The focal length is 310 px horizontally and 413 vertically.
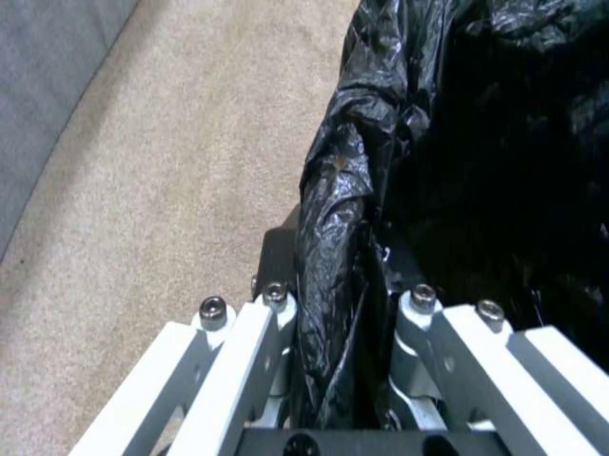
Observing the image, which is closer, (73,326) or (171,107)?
(73,326)

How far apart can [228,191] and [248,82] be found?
128 mm

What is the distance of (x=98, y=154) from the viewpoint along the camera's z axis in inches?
15.62

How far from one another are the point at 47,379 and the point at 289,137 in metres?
0.33

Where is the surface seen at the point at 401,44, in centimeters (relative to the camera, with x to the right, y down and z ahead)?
(4.0, -5.7, 12.8)

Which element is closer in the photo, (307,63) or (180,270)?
(180,270)

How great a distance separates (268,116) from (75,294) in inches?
10.83

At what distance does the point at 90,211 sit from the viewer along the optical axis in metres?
0.37

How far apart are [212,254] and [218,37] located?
0.26m

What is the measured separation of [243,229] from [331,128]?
260 millimetres

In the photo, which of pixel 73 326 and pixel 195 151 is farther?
pixel 195 151

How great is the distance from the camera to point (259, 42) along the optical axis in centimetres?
44.9

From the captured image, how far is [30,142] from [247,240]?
0.29 m

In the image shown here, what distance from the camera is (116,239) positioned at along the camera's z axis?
36.3cm

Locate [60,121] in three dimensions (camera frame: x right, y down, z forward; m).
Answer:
(-0.331, -0.110, 0.415)

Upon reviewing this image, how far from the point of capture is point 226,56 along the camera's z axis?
443 millimetres

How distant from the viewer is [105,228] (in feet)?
1.20

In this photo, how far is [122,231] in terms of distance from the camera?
365 mm

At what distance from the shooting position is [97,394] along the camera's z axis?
12.36 inches

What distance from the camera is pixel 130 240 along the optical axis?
0.36 m

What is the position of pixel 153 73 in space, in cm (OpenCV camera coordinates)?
(-21.6, -16.7, 43.8)
